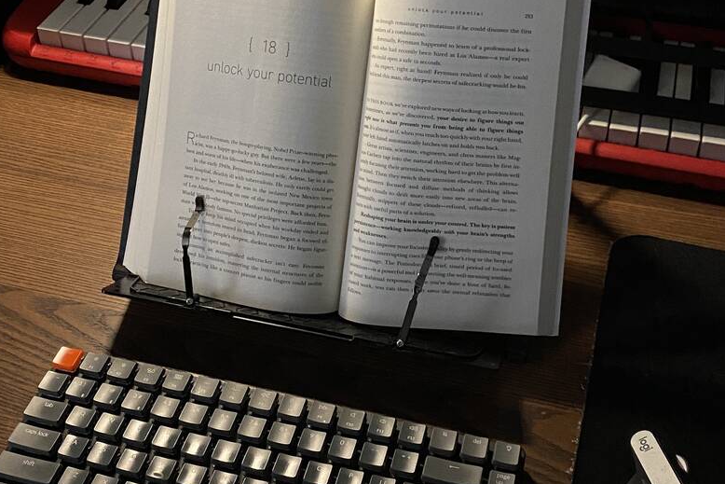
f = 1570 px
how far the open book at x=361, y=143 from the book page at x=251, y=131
~0.072 m
